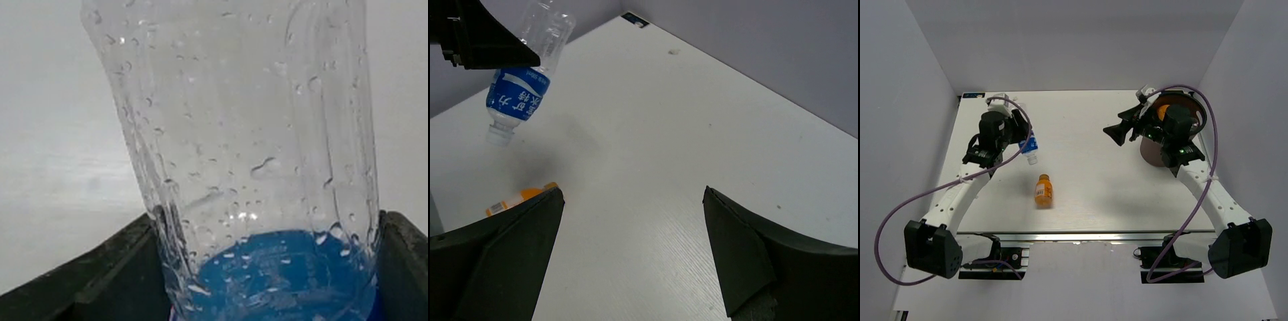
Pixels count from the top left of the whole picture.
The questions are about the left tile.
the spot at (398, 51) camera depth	434 millimetres.
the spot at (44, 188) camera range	359 millimetres.
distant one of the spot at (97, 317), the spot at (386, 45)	The spot at (386, 45).
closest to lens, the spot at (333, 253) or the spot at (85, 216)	The spot at (333, 253).
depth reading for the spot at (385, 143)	412 millimetres.
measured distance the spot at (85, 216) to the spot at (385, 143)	216 millimetres.
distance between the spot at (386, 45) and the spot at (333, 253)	339 millimetres.
